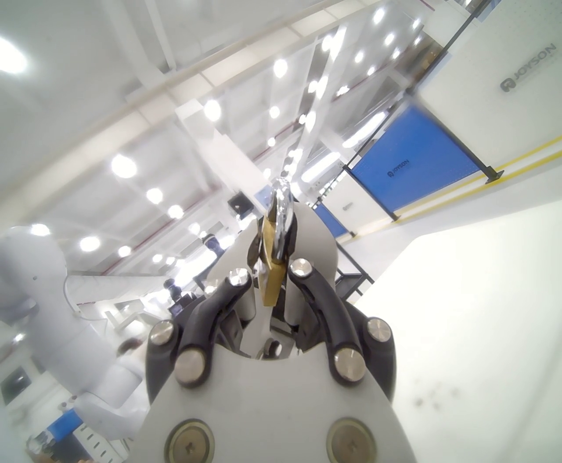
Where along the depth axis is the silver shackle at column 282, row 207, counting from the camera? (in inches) 4 in
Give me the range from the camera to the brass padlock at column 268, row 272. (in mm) 106 mm
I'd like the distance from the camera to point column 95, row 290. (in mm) 4222 mm
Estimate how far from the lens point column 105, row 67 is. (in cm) 210 cm
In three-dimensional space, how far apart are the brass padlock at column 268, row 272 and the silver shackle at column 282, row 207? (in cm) 3 cm
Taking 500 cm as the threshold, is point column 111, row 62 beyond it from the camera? no
